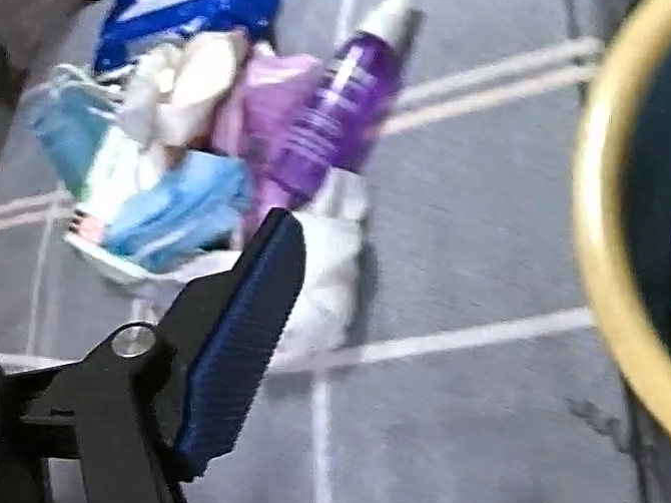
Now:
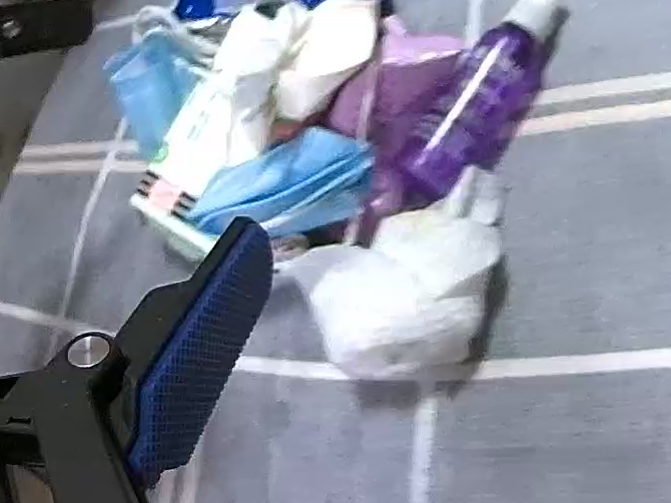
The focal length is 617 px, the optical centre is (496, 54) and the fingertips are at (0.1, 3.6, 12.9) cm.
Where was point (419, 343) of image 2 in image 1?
[300, 333]
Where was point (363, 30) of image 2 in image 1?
[224, 59]
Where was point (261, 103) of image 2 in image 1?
[148, 136]
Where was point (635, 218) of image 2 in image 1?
[489, 200]
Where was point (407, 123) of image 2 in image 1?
[279, 137]
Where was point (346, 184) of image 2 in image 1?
[225, 198]
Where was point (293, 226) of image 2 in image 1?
[189, 240]
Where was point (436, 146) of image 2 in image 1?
[301, 155]
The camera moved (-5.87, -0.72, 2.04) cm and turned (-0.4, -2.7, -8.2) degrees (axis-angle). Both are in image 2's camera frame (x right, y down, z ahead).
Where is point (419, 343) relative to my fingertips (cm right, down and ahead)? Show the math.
Match in image 1: (300, 333)
Lens distortion: too large to triangulate
Estimated depth ≈ 20.6 cm
Right of the camera ≈ -2.8 cm
Down from the camera ≈ 10.5 cm
From the fingertips = (right, down, depth) - fingertips = (-2.8, 10.5, 20.6) - (0.1, 3.6, 12.9) = (-2.9, 6.9, 7.7) cm
Between the fingers? no
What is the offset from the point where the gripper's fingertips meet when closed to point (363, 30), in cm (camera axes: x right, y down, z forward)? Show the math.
Match in image 1: (224, 59)
Lens distortion: too large to triangulate
Estimated depth ≈ 25.9 cm
Right of the camera = (x - centre x) × depth / focal length = (363 - 496) × 25.9 / 617 = -5.6 cm
Down from the camera = (y - centre y) × depth / focal length = (30 - 54) × 25.9 / 617 = -1.0 cm
From the fingertips = (right, down, depth) - fingertips = (-5.6, -1.0, 25.9) - (0.1, 3.6, 12.9) = (-5.7, -4.6, 13.0) cm
Between the fingers? no
